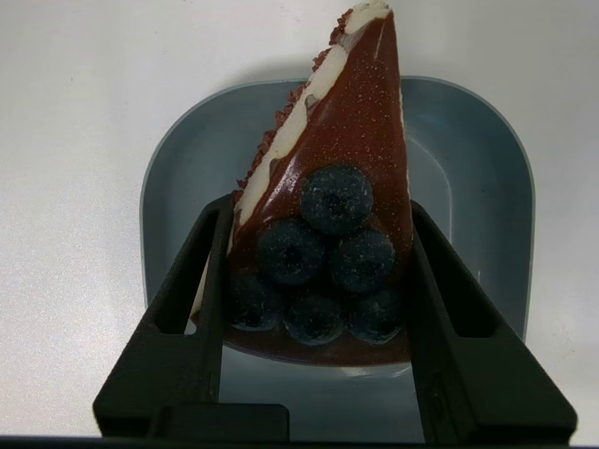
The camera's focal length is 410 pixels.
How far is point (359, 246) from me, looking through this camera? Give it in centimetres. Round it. 36 cm
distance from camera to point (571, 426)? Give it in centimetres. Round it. 26 cm
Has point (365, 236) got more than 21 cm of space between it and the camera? yes
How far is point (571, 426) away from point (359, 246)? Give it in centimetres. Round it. 19 cm
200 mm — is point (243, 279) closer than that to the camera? no
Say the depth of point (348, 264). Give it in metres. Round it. 0.37 m
